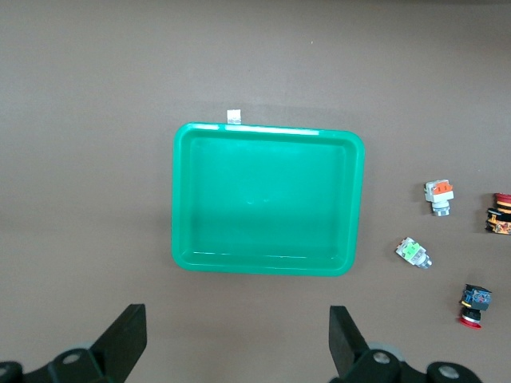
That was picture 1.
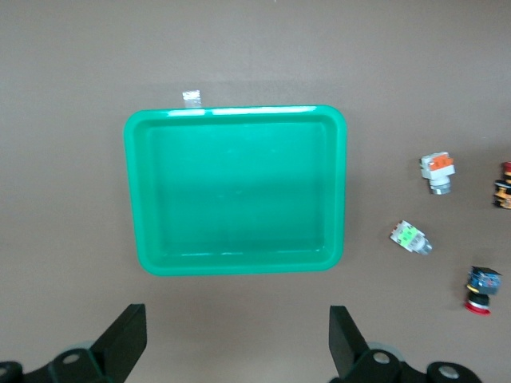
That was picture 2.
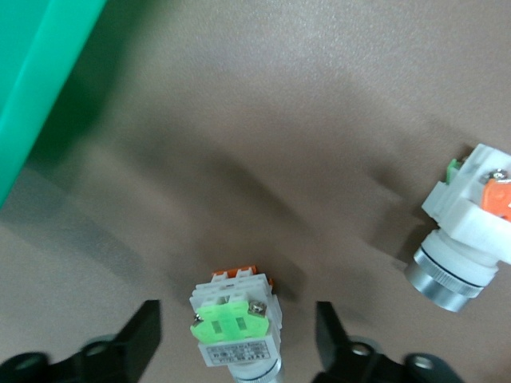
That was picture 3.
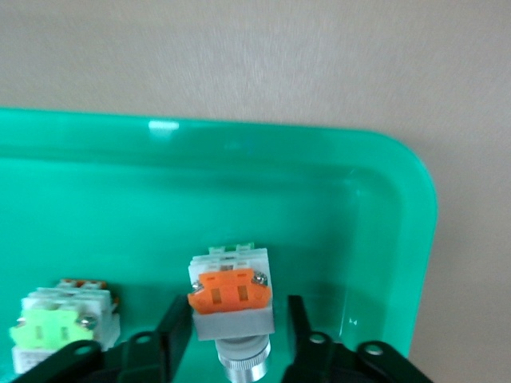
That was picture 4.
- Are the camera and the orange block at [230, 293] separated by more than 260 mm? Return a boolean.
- false
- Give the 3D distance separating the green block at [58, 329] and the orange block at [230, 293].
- 83 mm
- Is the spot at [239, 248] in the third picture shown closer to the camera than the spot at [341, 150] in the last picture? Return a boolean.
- false
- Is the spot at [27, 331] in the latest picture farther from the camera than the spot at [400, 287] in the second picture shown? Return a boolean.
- false
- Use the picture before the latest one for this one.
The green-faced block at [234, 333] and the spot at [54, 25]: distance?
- 142 mm
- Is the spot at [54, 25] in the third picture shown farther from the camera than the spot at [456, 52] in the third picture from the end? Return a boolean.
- false
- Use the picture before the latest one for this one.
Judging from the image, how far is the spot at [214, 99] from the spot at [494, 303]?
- 168 mm
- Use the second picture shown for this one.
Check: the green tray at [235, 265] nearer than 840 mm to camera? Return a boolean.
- true
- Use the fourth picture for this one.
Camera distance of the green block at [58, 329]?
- 144 mm
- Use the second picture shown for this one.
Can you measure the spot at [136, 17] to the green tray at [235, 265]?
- 409 mm
